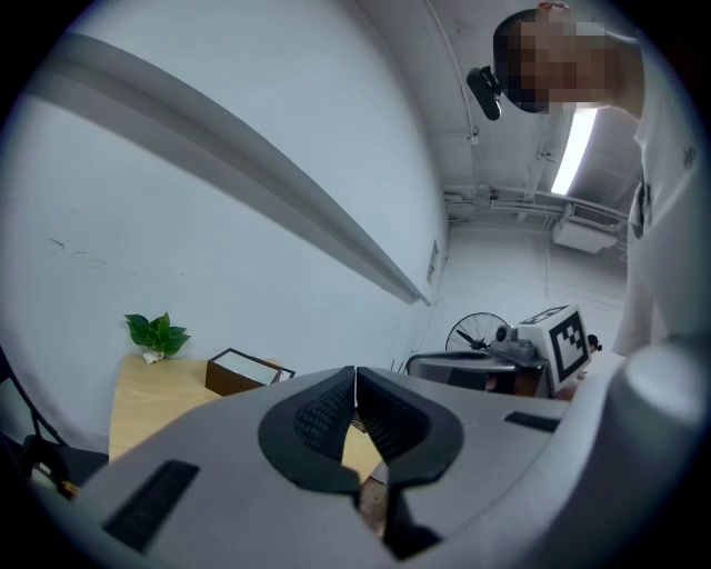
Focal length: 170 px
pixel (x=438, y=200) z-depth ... 2.053 m
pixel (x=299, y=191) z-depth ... 0.639 m
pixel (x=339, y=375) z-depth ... 0.094 m
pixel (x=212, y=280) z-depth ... 0.479 m
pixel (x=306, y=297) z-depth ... 0.828 m
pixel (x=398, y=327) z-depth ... 1.996 m
